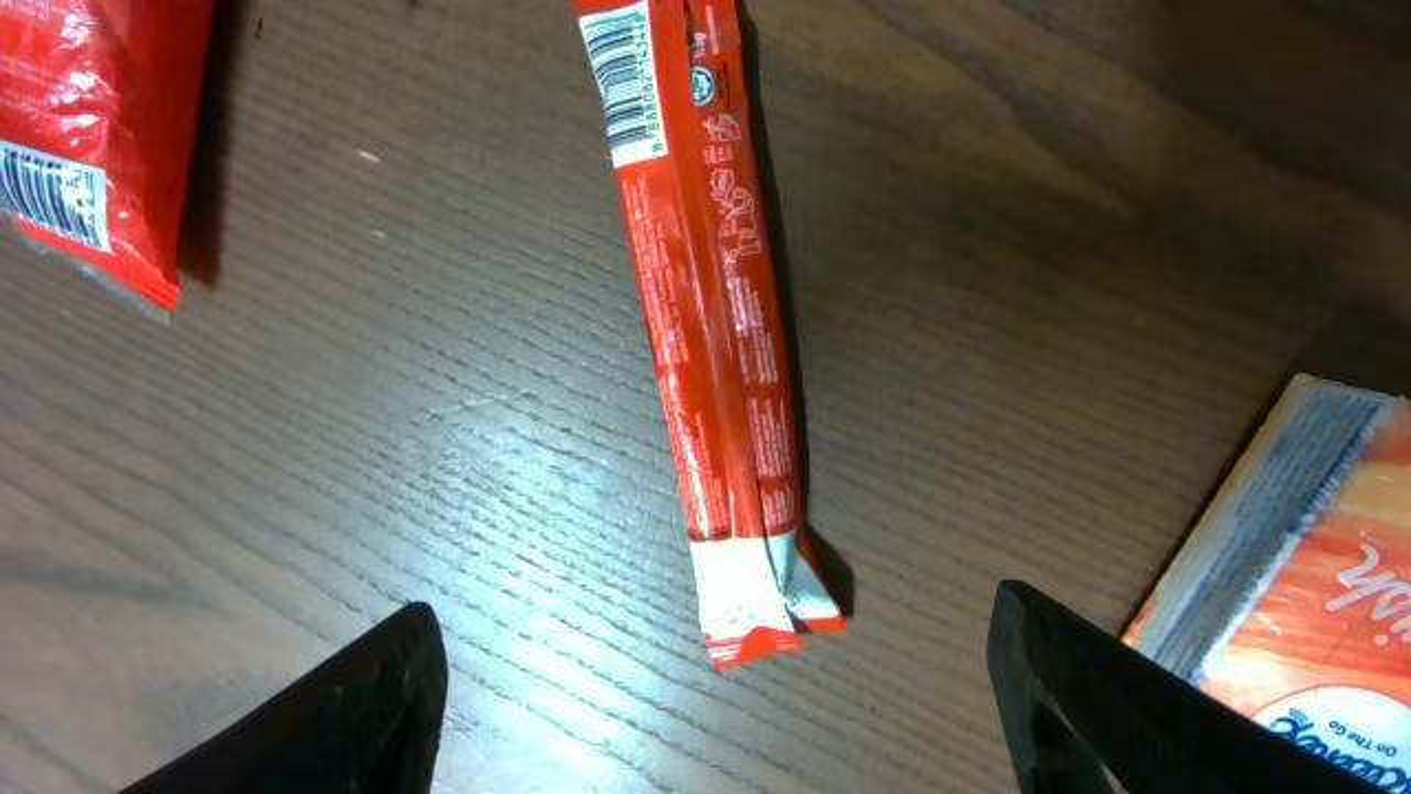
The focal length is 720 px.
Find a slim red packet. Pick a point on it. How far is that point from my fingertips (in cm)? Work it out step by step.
Where the fingertips would meet: at (697, 656), depth ≈ 9.5 cm
Slim red packet: at (664, 43), depth ≈ 14.2 cm
Ahead = object depth − fingertip depth = 14.2 − 9.5 = 4.7 cm
Right of the fingertips ≈ -0.7 cm
Down from the fingertips ≈ -10.5 cm
Distance = √(ahead² + right² + down²) = √(4.7² + (-0.7)² + (-10.5)²) = 11.5 cm
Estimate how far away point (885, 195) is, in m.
0.15
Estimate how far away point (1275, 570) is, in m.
0.13
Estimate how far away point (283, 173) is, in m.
0.17
